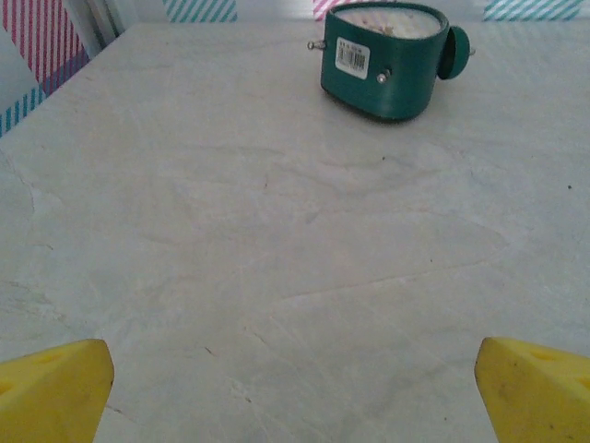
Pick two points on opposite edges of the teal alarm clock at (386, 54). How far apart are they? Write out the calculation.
Real size ≈ 8.7 cm
Edge pixels: (325, 16), (433, 83)
Size in pixels = √((433 - 325)² + (83 - 16)²) = 127 px
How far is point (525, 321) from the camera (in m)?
0.16
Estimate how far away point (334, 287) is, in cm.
17.4
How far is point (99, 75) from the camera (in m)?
0.34
